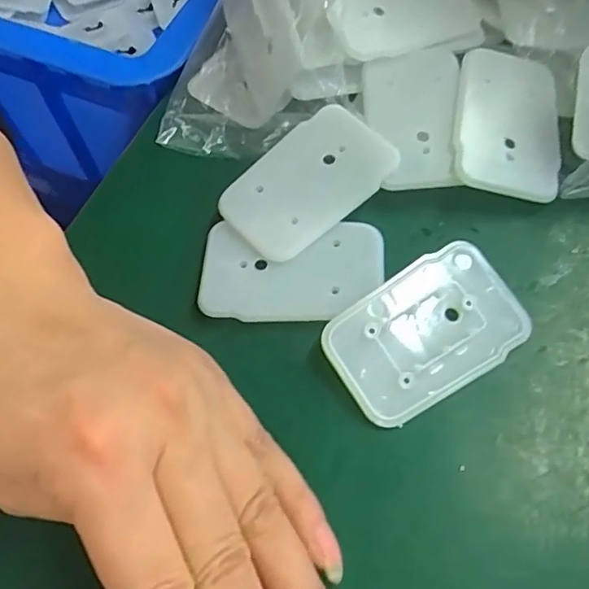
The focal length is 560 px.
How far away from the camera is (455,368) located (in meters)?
0.19

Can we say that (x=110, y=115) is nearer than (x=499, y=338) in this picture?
No

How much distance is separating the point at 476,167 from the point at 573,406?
0.09 meters

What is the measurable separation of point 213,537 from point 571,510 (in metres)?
0.11

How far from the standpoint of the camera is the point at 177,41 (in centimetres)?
26.7

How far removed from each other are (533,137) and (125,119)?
19.8cm

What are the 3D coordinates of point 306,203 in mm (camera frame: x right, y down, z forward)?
(5, -35, 217)

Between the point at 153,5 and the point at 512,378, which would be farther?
the point at 153,5

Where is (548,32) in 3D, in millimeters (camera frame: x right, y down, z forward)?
(98, -100, 214)

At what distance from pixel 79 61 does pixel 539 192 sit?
22.0 centimetres

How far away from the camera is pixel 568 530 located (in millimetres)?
170

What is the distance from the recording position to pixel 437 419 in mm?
187

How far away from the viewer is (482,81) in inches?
8.86

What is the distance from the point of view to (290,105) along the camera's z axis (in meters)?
0.24

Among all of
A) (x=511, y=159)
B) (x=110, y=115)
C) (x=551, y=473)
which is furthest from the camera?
(x=110, y=115)

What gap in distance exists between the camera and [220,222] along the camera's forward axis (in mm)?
223

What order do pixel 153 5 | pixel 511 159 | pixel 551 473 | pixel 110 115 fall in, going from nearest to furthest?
pixel 551 473 < pixel 511 159 < pixel 110 115 < pixel 153 5

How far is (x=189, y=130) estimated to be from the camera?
25.2cm

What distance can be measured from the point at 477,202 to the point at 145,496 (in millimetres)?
162

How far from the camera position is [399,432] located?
18.7 centimetres

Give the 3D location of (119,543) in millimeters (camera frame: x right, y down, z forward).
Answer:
(-40, 57, 128)

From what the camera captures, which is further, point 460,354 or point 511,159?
point 511,159

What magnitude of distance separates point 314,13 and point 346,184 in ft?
0.25
